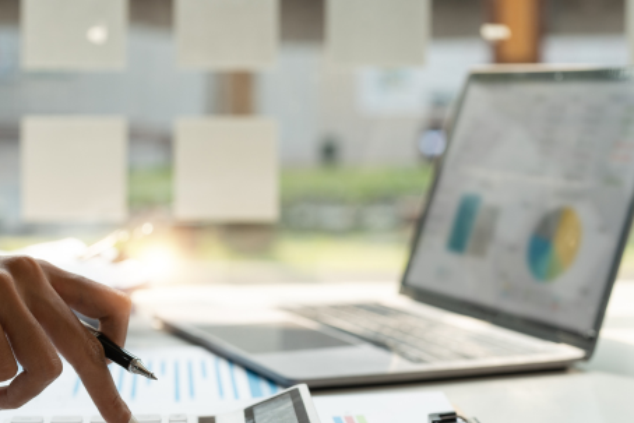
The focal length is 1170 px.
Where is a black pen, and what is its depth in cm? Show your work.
Location: (120, 353)
Opposite edges: (81, 323), (157, 379)
Size in pixels = sqrt((157 - 81)^2 + (379 - 323)^2) = 94 px
Physical size: about 4.4 cm
Distance from the camera = focal length * physical size / size in pixels = 1170 * 4.4 / 94 = 54.8 cm
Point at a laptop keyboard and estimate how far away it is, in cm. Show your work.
Location: (411, 334)
Opposite edges: (288, 309), (531, 351)
Size in pixels = sqrt((531 - 288)^2 + (351 - 309)^2) = 247 px
Physical size: about 16.9 cm
Distance from the camera = focal length * physical size / size in pixels = 1170 * 16.9 / 247 = 80.1 cm
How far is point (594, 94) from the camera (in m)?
0.801
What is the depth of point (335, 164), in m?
1.102
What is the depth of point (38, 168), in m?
1.089
